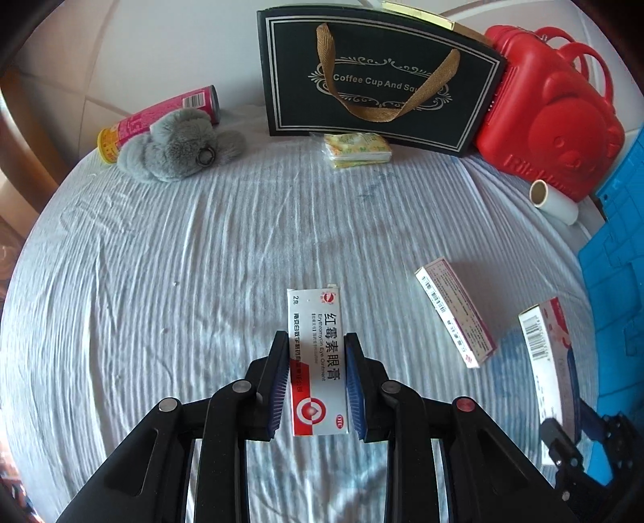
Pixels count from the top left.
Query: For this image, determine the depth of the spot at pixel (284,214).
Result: 24.4 cm
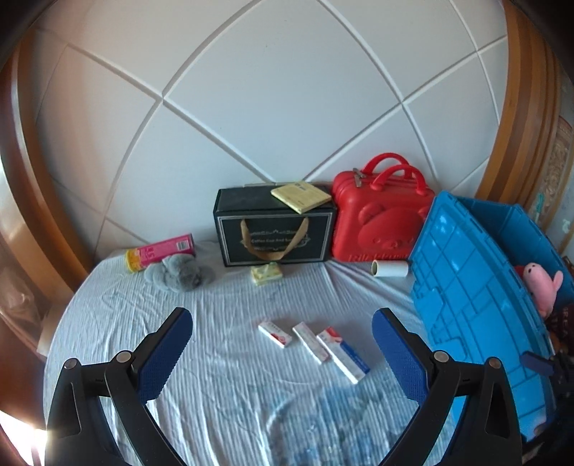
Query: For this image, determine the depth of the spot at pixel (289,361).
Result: 41.9 cm
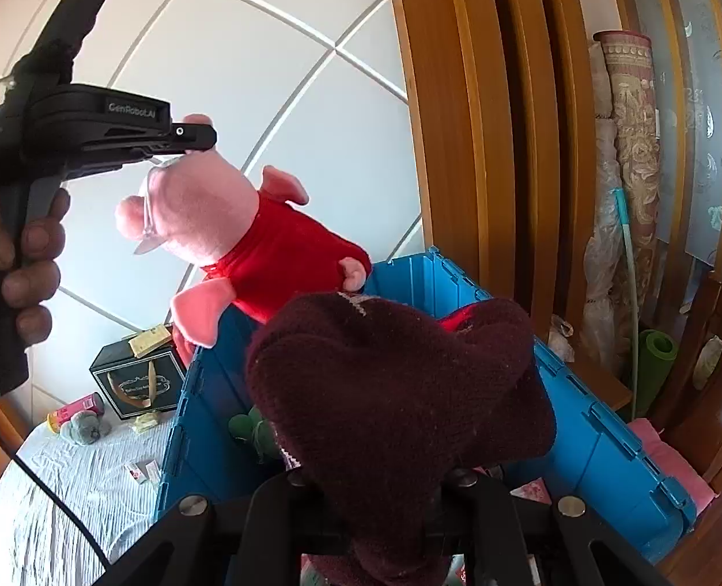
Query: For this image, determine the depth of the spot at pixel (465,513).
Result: 6.9 cm
